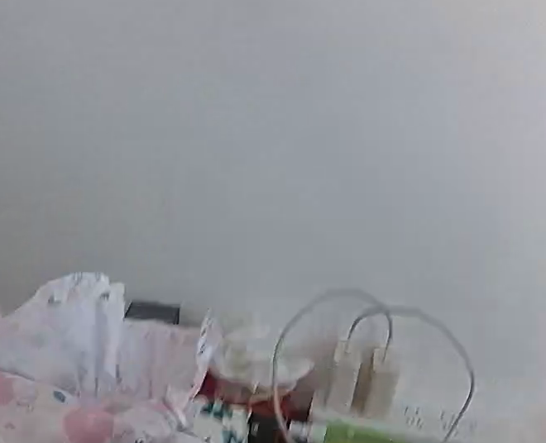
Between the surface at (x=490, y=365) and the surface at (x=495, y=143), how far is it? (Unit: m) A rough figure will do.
0.23 m
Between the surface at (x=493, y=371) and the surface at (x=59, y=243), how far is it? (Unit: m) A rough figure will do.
0.51 m
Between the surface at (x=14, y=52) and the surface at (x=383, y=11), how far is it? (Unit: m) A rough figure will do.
0.42 m
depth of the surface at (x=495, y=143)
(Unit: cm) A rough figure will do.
60 cm
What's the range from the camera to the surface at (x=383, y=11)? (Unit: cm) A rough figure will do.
60 cm
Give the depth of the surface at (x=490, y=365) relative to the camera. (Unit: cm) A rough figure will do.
63 cm
